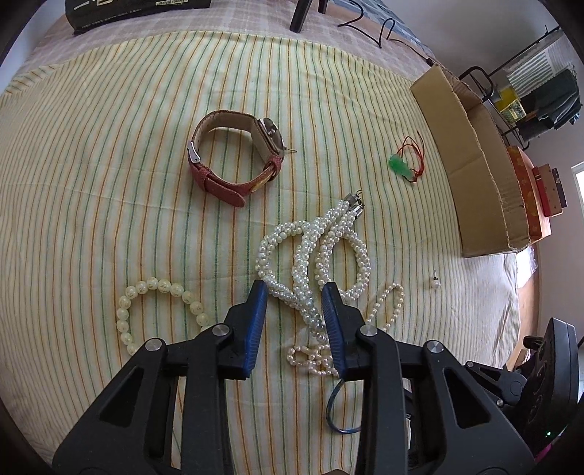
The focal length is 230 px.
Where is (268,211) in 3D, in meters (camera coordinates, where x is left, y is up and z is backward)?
(0.015, 0.012, -0.136)

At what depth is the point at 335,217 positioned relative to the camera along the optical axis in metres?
0.141

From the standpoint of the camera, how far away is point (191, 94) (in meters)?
0.135

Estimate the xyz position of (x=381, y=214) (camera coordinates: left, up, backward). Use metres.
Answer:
(-0.069, 0.013, -0.165)

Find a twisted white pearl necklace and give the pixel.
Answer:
[303, 255]

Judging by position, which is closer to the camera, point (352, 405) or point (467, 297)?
point (352, 405)

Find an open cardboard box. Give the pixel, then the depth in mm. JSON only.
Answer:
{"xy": [471, 164], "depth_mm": 176}

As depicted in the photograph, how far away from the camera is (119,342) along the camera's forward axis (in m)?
0.088

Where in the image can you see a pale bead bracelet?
(157, 311)

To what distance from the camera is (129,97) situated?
0.117m

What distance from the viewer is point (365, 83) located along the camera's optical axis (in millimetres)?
204

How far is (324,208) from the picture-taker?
0.149m

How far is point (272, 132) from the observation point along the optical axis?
124mm

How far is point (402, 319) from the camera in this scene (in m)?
0.153

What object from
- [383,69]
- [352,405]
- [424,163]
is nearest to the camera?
[352,405]

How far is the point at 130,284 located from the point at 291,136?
0.143m

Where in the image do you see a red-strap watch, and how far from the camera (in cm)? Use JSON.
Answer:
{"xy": [237, 156], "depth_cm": 13.7}

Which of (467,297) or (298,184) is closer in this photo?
(298,184)

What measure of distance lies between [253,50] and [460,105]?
0.754ft

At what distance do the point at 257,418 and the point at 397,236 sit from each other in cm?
16.7

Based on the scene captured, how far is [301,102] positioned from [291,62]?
58mm
